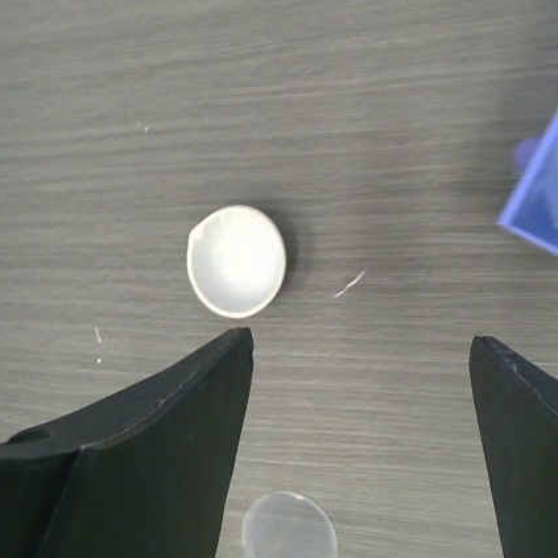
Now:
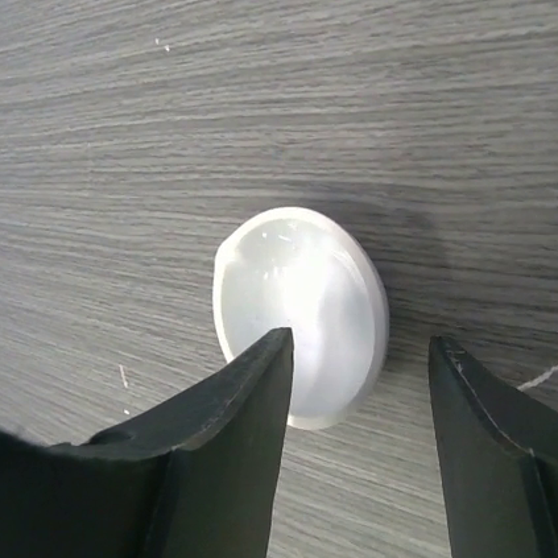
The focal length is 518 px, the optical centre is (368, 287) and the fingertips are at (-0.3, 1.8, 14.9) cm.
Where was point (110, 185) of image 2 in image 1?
[95, 208]
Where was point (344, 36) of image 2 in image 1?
[256, 128]
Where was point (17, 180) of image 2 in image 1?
[5, 209]
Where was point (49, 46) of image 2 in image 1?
[48, 123]
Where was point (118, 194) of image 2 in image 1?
[102, 213]
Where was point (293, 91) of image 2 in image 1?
[228, 154]
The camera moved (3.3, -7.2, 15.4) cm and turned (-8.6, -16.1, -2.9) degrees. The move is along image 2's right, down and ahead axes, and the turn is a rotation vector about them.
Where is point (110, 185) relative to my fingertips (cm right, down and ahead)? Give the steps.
In image 1: (95, 208)
Lens distortion: small
Without the rotation = (95, 208) rotated by (8.6, 16.1, 2.9) degrees = (261, 128)
Parallax in x = 261 - 110 = 151 px
Pixels from centre = 261 - 368 = -107 px
Depth = (focal length × move right - pixels from centre × move ahead) / parallax = (518 × 3.3 - (-107) × 15.4) / 151 = (1709.4 - (-1647.8)) / 151 = 3357.2 / 151 = 22.2 cm
Right of the camera = (x - centre x) × depth / focal length = (110 - 368) × 22.2 / 518 = -11.1 cm
Down from the camera = (y - centre y) × depth / focal length = (185 - 287) × 22.2 / 518 = -4.4 cm
From the fingertips = (right, down, depth) - fingertips = (-11.1, -4.4, 22.2) - (-0.3, 1.8, 14.9) = (-10.8, -6.2, 7.3) cm
Between the fingers? no
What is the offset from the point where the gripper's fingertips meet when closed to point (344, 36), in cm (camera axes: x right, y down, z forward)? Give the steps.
In image 1: (256, 128)
Lens distortion: small
Without the rotation = (256, 128) rotated by (8.6, 16.1, 2.9) degrees = (412, 40)
Parallax in x = 412 - 344 = 68 px
Pixels from centre = 412 - 368 = 44 px
Depth = (focal length × move right - pixels from centre × move ahead) / parallax = (518 × 3.3 - 44 × 15.4) / 68 = (1709.4 - 677.6) / 68 = 1031.8 / 68 = 15.2 cm
Right of the camera = (x - centre x) × depth / focal length = (344 - 368) × 15.2 / 518 = -0.7 cm
Down from the camera = (y - centre y) × depth / focal length = (36 - 287) × 15.2 / 518 = -7.4 cm
From the fingertips = (right, down, depth) - fingertips = (-0.7, -7.4, 15.2) - (-0.3, 1.8, 14.9) = (-0.4, -9.2, 0.3) cm
Between the fingers? no
